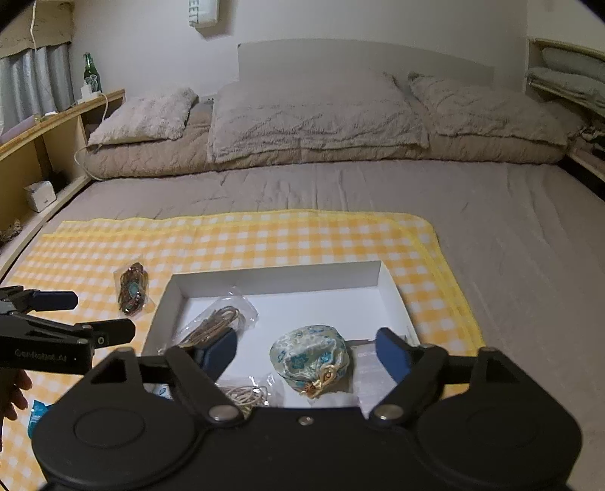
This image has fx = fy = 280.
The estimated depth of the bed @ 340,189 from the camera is 67.5cm.
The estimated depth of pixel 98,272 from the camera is 46.1cm.
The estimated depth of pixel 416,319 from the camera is 37.2cm.
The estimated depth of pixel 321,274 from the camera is 40.6cm.
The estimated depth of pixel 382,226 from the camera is 53.8cm.
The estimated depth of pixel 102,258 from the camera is 49.2cm.
